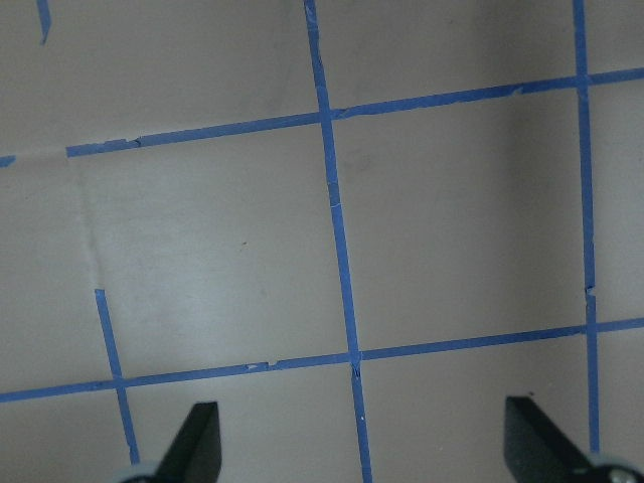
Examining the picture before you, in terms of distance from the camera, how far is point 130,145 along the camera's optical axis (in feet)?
1.465

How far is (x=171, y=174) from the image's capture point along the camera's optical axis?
45.0 cm

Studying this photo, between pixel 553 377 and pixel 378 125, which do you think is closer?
pixel 378 125

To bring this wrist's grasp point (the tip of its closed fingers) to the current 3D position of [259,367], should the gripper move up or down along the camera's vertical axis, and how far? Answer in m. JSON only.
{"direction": "down", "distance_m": 0.072}

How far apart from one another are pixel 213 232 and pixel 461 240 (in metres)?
0.242

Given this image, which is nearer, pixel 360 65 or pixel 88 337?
pixel 360 65

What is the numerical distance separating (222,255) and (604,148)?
0.377 metres

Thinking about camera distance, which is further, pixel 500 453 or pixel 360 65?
pixel 500 453

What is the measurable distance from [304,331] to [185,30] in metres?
0.307

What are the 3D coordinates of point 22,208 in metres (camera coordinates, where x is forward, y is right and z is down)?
(0.459, -0.297, -0.032)

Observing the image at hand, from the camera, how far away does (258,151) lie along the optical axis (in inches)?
17.51

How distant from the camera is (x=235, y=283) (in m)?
0.467

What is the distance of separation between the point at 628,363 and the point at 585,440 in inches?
3.65

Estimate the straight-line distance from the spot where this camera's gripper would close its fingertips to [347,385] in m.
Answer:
0.336

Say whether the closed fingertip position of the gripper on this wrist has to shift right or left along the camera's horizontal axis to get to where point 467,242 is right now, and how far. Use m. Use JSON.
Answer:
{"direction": "right", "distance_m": 0.127}

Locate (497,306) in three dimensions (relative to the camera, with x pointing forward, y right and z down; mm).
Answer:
(465, 172, 64)

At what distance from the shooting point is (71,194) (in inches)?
17.94

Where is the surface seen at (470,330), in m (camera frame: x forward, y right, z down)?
(0.470, 0.147, 0.089)

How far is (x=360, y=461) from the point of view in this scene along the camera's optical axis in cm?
49.8

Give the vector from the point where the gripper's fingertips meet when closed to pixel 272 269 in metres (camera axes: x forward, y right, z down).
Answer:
(0.304, -0.063, -0.030)

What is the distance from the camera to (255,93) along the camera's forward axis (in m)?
0.436

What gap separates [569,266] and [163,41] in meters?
0.440

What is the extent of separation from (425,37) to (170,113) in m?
0.245

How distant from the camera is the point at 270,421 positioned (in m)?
0.492

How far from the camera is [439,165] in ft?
1.454
